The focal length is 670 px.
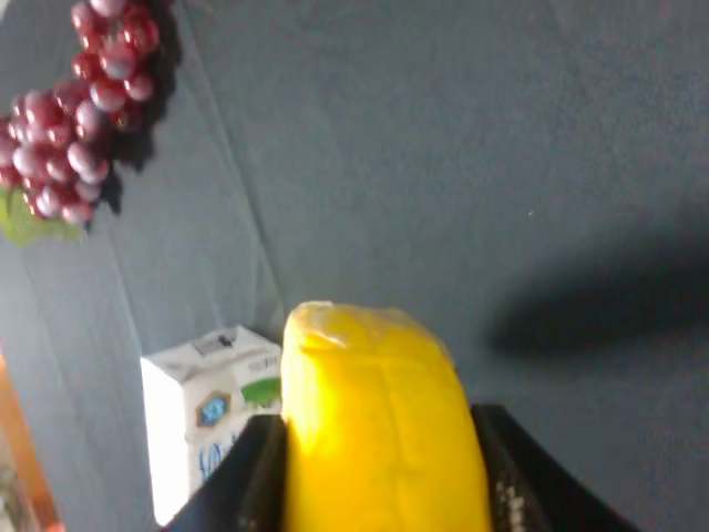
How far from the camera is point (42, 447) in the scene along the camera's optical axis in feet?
2.52

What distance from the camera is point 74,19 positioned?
0.38 metres

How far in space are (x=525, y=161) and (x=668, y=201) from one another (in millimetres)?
51

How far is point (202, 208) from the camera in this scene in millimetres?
401

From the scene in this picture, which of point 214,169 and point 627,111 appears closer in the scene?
point 627,111

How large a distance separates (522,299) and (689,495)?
8.4 centimetres

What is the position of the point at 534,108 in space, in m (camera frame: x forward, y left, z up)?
(0.233, -0.061, 0.055)

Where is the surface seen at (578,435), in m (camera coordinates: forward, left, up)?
(0.249, -0.082, -0.062)

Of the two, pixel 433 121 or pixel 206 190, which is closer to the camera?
pixel 433 121

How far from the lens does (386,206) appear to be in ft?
0.96

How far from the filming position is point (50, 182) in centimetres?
45.7

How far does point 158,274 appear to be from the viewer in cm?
46.1

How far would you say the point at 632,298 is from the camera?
22.3cm

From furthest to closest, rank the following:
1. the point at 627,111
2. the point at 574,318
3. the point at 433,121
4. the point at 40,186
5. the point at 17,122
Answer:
the point at 40,186 > the point at 17,122 > the point at 433,121 > the point at 574,318 > the point at 627,111

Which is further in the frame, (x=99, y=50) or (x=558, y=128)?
(x=99, y=50)

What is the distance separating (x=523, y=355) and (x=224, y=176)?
0.20m

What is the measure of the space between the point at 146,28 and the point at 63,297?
0.31 metres

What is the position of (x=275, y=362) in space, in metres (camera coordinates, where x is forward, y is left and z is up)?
(0.375, 0.045, -0.053)

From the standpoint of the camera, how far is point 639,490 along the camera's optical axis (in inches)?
9.34

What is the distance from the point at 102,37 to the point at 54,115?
0.202 ft

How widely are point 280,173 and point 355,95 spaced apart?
0.219 ft

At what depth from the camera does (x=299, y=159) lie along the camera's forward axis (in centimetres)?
32.8

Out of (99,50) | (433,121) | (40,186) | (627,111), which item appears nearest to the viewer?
(627,111)
